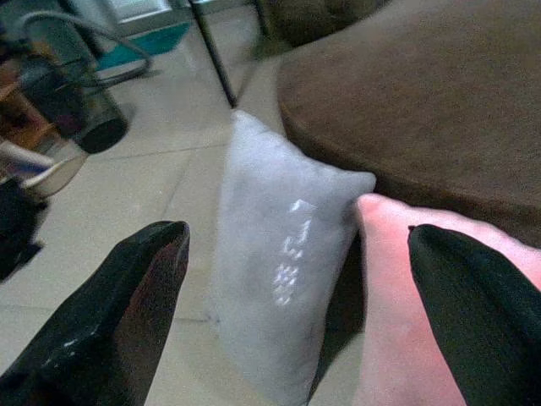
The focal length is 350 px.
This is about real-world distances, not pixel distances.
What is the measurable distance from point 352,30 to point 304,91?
0.14 metres

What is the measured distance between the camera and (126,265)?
0.07 metres

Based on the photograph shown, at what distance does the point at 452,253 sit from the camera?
81mm

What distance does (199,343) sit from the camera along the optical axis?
65.5cm

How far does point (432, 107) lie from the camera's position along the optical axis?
1.102ft

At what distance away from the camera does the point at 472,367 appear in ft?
0.24

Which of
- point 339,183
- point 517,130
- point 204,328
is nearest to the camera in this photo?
point 517,130

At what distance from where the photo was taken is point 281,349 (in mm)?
480

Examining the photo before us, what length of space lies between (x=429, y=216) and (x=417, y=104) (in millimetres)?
118

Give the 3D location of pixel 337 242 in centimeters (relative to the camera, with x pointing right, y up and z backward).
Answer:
(7.4, -4.6, -40.0)

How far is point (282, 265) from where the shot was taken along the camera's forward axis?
42.5 centimetres

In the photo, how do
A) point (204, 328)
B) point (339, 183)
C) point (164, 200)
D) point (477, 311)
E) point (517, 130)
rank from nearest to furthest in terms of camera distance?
point (477, 311) → point (517, 130) → point (339, 183) → point (204, 328) → point (164, 200)

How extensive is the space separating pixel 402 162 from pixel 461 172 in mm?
53

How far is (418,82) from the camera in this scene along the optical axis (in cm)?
36.1

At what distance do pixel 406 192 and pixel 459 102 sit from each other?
9.8cm

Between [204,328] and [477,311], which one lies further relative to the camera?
[204,328]

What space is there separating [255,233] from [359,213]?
0.15 metres

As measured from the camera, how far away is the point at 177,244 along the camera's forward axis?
0.306 ft

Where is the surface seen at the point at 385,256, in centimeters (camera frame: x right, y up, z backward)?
(10.1, -4.9, -31.4)

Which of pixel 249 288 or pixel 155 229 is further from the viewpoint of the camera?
pixel 249 288

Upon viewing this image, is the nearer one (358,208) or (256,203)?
(358,208)

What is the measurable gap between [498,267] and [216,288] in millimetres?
500

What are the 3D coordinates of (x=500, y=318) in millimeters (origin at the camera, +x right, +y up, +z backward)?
(42, -22, -64)
